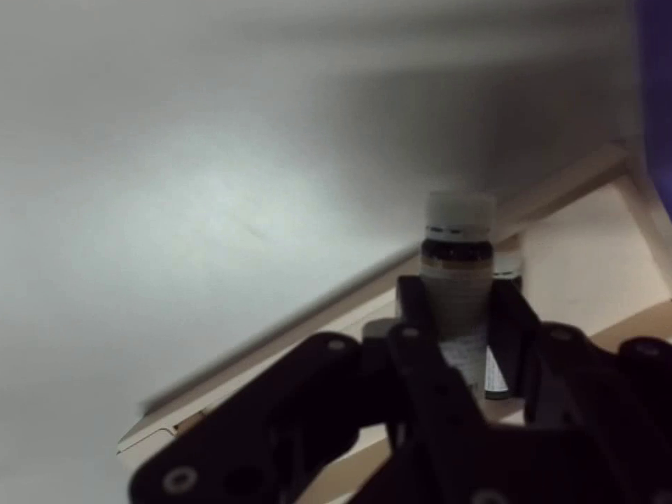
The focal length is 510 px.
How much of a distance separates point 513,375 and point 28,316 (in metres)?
0.254

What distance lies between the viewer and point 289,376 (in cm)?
10.8

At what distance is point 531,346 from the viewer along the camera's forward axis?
12.7 cm

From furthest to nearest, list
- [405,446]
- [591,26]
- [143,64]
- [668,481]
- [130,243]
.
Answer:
[130,243] → [143,64] → [591,26] → [405,446] → [668,481]

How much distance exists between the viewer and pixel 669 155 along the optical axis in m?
0.222

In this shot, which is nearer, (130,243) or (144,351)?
(130,243)

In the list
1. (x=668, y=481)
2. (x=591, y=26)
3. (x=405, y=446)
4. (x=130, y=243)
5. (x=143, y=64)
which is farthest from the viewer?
(x=130, y=243)

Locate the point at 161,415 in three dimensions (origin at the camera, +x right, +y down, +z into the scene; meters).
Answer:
(-0.091, 0.086, 0.274)

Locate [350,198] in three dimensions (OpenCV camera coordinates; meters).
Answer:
(0.007, -0.025, 0.243)

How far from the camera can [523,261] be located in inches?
9.43

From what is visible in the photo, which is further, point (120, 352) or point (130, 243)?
point (120, 352)

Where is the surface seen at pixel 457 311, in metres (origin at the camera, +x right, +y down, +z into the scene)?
(0.039, 0.019, 0.162)

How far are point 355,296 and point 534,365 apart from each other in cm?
13.6

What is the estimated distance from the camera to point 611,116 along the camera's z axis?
22.0 cm

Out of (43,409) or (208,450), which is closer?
(208,450)

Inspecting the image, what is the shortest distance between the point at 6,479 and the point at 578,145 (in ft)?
1.230

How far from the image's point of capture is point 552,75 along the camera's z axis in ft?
0.709

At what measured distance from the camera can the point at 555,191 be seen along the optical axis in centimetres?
22.0

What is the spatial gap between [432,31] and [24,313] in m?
0.249

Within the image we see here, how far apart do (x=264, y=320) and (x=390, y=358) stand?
0.158 meters

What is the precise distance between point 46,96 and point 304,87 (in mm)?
116

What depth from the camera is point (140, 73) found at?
9.08 inches

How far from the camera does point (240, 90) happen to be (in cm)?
22.9
